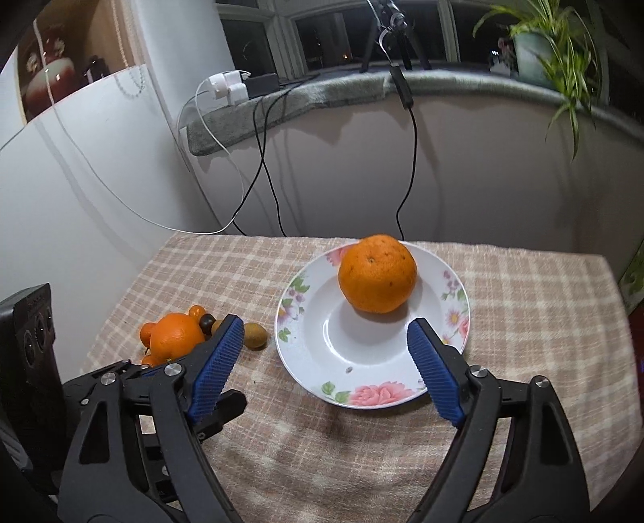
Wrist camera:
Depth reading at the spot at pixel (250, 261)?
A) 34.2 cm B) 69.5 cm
A)
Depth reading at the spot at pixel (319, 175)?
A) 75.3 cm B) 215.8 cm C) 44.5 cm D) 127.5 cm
C)
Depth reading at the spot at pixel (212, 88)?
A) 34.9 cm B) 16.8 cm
A)
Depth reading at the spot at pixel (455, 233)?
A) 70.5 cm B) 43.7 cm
B)
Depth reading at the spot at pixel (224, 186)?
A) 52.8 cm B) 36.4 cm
A)
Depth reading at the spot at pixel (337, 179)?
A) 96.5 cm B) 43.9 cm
B)
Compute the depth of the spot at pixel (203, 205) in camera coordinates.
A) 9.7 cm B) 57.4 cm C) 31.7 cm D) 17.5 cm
B)
